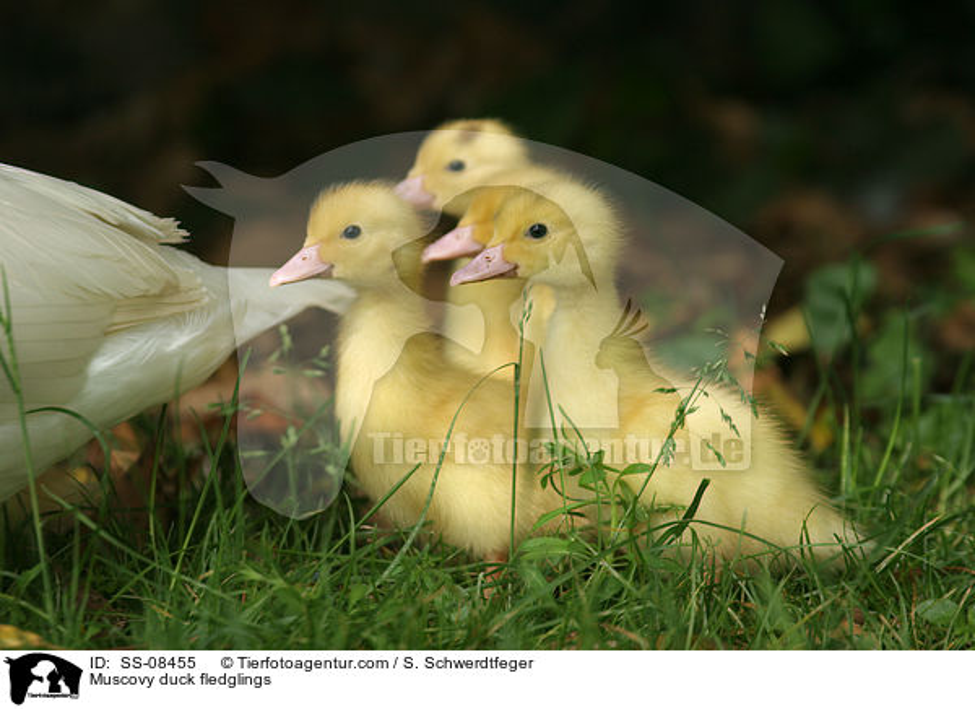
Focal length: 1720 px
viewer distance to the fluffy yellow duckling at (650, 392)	50 cm.
